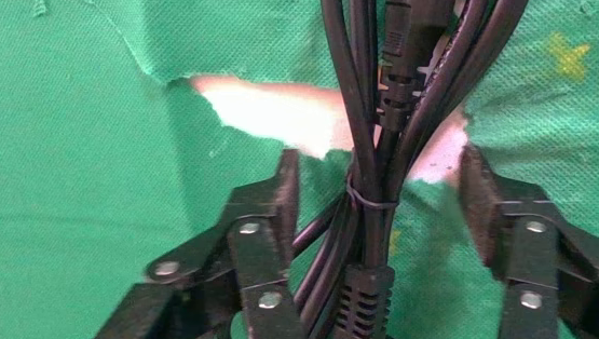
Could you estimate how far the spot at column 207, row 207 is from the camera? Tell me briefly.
0.213 metres, roughly.
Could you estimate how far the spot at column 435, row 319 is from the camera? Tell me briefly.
0.192 metres, roughly.
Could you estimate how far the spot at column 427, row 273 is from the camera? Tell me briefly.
0.185 metres, roughly.
